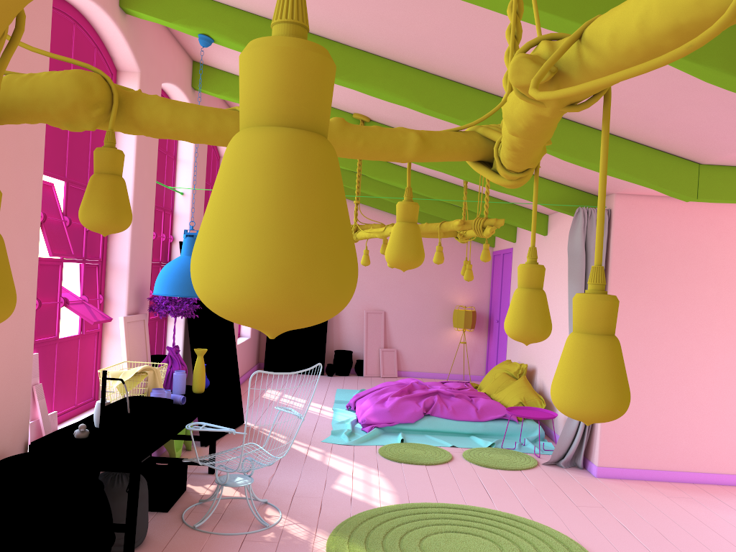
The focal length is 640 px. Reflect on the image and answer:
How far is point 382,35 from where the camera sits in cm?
442

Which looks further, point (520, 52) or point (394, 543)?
point (394, 543)

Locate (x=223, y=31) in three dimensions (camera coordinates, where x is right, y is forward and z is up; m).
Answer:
(-1.10, 4.82, 1.90)

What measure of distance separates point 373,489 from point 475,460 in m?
1.51

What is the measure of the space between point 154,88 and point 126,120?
478 centimetres

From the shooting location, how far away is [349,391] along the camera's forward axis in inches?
419

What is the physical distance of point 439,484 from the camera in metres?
6.03

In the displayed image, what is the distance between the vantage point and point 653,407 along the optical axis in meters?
6.57

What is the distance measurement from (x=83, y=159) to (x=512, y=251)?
7658 mm

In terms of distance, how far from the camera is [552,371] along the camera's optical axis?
8288 mm

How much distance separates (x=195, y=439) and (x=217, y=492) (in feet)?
3.85

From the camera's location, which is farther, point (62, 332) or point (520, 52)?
point (62, 332)

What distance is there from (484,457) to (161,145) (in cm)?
479

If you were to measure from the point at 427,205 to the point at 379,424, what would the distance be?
4.21 meters

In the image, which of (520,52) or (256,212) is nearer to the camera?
(256,212)

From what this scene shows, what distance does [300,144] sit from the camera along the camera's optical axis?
1.19 feet

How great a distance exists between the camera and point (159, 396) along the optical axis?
4683 millimetres

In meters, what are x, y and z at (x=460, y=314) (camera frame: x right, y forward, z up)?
(1.75, 12.09, -0.59)

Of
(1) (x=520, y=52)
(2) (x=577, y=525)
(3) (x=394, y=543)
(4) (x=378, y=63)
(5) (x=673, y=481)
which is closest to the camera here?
(1) (x=520, y=52)

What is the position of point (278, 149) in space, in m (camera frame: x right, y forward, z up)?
(-0.05, 0.36, 0.07)

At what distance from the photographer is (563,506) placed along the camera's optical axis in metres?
5.64

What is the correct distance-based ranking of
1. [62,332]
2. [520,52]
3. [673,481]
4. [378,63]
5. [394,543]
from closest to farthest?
[520,52] < [394,543] < [378,63] < [673,481] < [62,332]

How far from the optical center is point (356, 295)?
1257cm
